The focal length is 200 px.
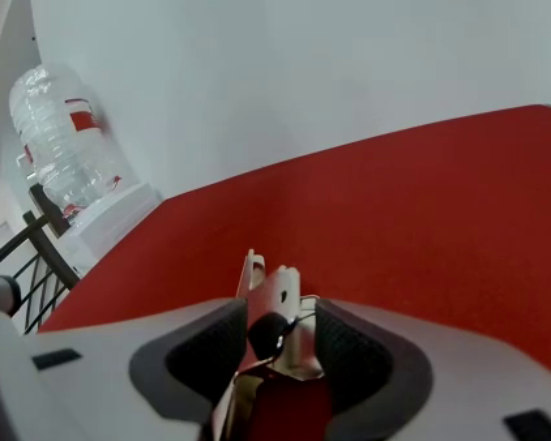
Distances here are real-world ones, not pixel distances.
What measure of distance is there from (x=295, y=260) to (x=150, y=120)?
57.5 centimetres

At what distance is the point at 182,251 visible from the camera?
29.0 centimetres

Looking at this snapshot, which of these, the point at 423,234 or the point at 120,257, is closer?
the point at 423,234

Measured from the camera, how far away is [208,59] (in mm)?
360

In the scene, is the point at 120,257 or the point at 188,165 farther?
the point at 188,165

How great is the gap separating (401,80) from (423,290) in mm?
427

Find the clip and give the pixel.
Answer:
[272,294]

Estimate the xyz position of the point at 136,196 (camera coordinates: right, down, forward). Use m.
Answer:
(-0.428, -0.068, 0.529)

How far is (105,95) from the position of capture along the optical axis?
441 mm

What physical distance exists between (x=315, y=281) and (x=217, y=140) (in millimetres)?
445

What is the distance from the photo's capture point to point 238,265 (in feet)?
0.72

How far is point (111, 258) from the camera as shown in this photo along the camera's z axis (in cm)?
37.3

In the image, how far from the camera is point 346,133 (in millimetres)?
407

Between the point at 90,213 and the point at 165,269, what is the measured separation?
1.299 ft

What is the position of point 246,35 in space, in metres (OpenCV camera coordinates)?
(-0.063, -0.398, 0.320)

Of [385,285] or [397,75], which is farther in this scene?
[397,75]

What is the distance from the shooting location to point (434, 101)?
1.048ft

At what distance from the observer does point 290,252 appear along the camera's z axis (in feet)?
0.68
